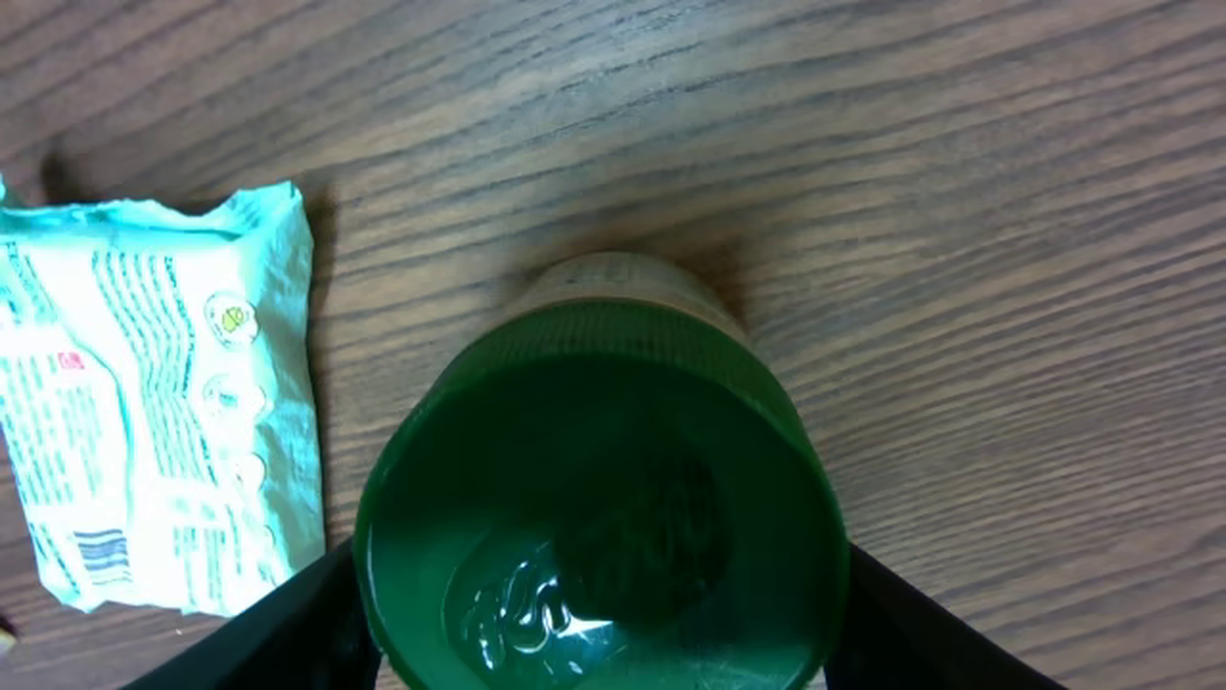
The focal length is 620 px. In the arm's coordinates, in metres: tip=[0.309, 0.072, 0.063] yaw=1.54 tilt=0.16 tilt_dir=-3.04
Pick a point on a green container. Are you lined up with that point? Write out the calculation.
Green container: pixel (602, 539)
Where the gripper would land: (606, 570)
Offset right in the image ≈ 0.000 m
Offset up in the image ≈ 0.015 m
Image right, in the arm's axes = (cos(yaw), sin(yaw)) = (cos(1.54), sin(1.54)) = (0.031, 1.000)
Image up, in the arm's axes = (-sin(yaw), cos(yaw)) = (-1.000, 0.031)
Move = offset right * image right + offset up * image up = 0.000 * (0.031, 1.000) + 0.015 * (-1.000, 0.031) = (-0.015, 0.000) m
Goal = tip + move = (0.309, 0.072) + (-0.015, 0.000) = (0.294, 0.072) m
Distance to move = sqrt((-0.015)^2 + 0.000^2) = 0.015 m
Lined up (within 0.02 m)? 0.015 < 0.02, so yes
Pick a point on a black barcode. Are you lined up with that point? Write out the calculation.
Black barcode: pixel (104, 545)
Where the gripper would land: (606, 570)
Offset right in the image ≈ -0.134 m
Offset up in the image ≈ -0.036 m, after correcting for the viewing angle (in raw pixels, the point is above the landing spot)
Image right, in the arm's axes = (cos(yaw), sin(yaw)) = (cos(1.54), sin(1.54)) = (0.031, 1.000)
Image up, in the arm's axes = (-sin(yaw), cos(yaw)) = (-1.000, 0.031)
Move = offset right * image right + offset up * image up = -0.134 * (0.031, 1.000) + (-0.036) * (-1.000, 0.031) = (0.032, -0.135) m
Goal = tip + move = (0.309, 0.072) + (0.032, -0.135) = (0.341, -0.063) m
Distance to move = sqrt(0.032^2 + (-0.135)^2) = 0.139 m
Lined up (within 0.02 m)? 0.139 >= 0.02, so no
